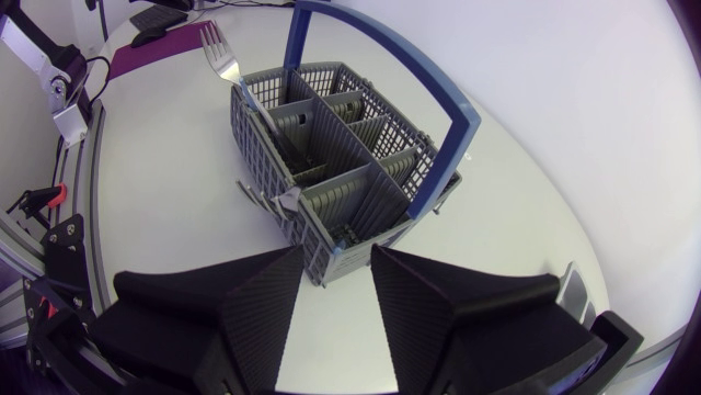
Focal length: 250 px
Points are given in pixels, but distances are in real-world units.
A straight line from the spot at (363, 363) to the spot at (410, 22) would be 899 millimetres long.
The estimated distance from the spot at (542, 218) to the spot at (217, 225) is 591 millimetres.
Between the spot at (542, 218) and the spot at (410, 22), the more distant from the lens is the spot at (410, 22).
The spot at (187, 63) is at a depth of 448 millimetres.
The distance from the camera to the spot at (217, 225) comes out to 263 millimetres.
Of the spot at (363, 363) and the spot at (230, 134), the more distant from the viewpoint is the spot at (230, 134).
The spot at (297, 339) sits 212 millimetres from the camera.
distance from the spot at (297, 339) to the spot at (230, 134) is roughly 294 millimetres
